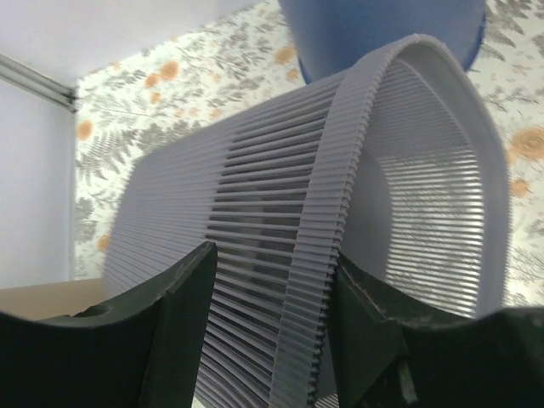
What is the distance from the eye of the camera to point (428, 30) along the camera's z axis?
0.306 m

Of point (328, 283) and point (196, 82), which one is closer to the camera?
point (328, 283)

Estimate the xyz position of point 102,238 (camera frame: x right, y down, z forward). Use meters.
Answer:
(-0.307, 0.053, 0.587)

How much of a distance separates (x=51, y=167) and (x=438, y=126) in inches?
28.37

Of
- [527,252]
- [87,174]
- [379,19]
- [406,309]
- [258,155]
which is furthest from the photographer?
[87,174]

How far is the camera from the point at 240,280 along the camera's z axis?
151 mm

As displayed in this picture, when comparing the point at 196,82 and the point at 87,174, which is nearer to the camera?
the point at 196,82

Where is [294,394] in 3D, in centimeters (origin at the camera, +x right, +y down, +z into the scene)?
(0.7, 6.4, 11.2)

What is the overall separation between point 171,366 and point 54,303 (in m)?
0.293

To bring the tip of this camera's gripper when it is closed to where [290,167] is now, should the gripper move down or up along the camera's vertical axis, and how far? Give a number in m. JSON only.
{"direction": "up", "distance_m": 0.038}

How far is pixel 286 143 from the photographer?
16.1 centimetres

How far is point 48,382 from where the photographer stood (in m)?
0.045

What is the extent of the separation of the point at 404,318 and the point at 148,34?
67.0cm

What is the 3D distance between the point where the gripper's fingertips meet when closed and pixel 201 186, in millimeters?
77

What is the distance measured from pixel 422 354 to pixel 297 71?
50.6 cm

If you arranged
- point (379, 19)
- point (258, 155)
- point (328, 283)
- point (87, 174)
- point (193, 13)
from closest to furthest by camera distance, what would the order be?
1. point (328, 283)
2. point (258, 155)
3. point (379, 19)
4. point (193, 13)
5. point (87, 174)

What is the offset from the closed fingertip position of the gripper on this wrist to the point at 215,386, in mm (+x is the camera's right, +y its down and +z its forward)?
(-23, 64, 2)

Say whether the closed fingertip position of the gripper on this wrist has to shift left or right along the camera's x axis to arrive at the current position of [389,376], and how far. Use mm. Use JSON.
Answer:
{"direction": "right", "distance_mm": 26}

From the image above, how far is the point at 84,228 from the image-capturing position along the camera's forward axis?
1.993 ft

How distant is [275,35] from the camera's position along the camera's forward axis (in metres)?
0.526

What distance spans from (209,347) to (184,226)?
0.076 meters

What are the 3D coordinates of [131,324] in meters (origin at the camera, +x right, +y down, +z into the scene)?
(-0.028, 0.022, 0.064)

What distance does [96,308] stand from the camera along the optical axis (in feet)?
0.260

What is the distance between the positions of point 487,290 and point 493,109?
249mm

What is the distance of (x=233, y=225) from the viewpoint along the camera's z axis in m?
0.167

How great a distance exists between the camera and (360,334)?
83mm

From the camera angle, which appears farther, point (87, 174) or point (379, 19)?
point (87, 174)
